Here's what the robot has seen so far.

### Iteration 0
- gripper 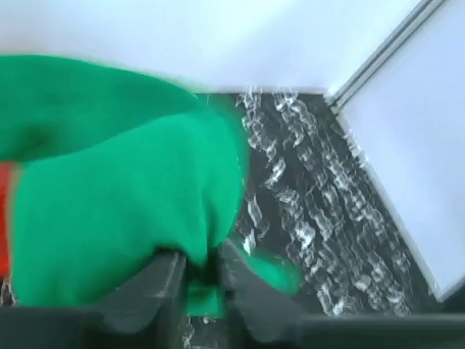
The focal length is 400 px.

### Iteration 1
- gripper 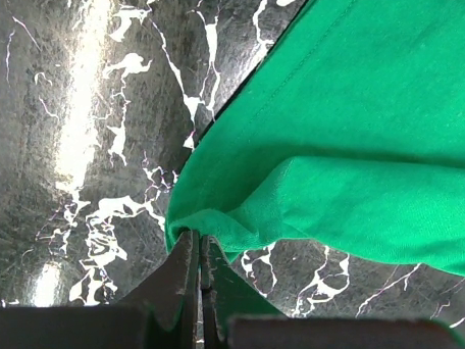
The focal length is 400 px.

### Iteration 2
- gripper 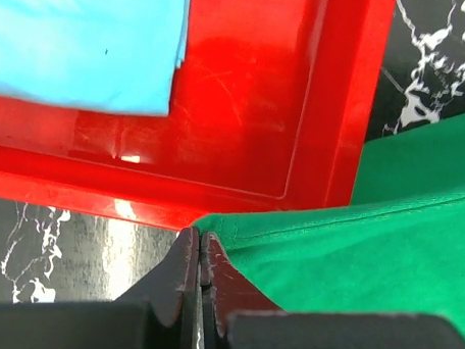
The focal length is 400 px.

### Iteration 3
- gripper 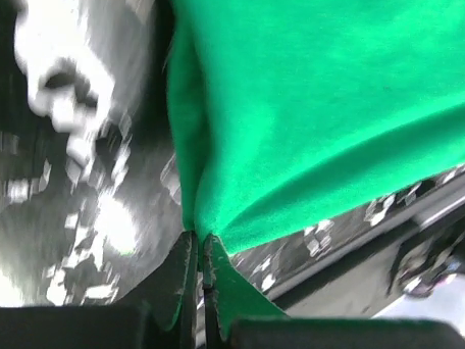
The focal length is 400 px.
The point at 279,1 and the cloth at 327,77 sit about 4.1 centimeters from each other.
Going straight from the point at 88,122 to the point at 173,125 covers 3.1 centimeters.
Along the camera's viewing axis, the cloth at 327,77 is 17.3 centimeters out.
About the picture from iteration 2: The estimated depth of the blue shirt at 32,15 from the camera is 24.5 centimeters.
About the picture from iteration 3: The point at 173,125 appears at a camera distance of 15.0 centimeters.
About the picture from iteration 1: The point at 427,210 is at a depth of 22.2 centimeters.
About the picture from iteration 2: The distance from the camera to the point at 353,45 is 21.5 centimeters.
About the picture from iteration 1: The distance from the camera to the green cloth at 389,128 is 21.1 centimeters.
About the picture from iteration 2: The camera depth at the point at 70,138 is 27.4 centimeters.
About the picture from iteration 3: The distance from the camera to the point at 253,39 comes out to 14.8 centimeters.
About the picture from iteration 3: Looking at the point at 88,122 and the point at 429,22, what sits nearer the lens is the point at 88,122.
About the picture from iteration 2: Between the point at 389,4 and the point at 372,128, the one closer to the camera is the point at 389,4.
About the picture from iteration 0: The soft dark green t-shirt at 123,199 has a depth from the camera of 12.8 centimeters.
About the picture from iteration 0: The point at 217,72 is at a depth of 81.6 centimeters.
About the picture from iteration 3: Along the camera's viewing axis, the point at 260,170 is 16.9 centimeters out.
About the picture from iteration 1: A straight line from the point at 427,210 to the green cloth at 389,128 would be 5.2 centimeters long.
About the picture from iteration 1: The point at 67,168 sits 20.5 centimeters from the camera.
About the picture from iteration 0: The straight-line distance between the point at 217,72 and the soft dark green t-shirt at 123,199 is 72.0 centimeters.
